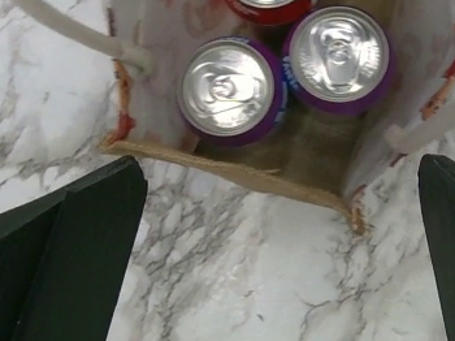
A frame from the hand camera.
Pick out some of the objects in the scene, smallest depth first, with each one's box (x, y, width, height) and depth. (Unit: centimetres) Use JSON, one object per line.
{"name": "purple soda can", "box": [283, 7, 111, 109], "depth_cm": 28.3}
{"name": "purple soda can", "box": [178, 36, 111, 111], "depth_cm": 28.4}

